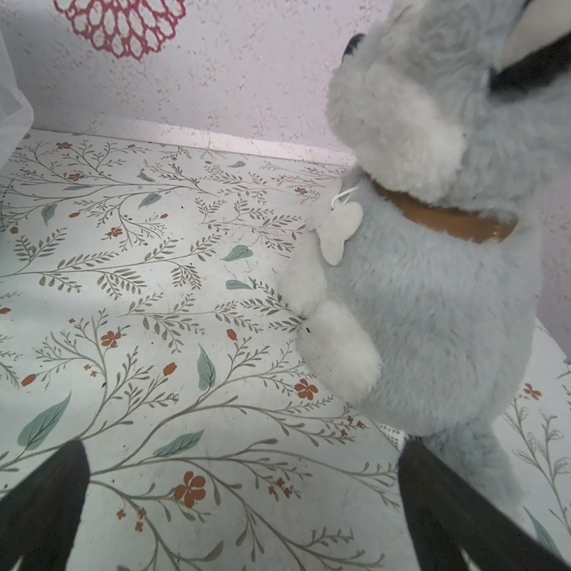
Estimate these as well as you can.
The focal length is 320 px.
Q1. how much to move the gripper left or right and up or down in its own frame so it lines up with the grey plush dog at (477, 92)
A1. Move the gripper 78 millimetres right and 93 millimetres up.

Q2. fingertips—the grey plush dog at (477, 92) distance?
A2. That's about 136 millimetres.

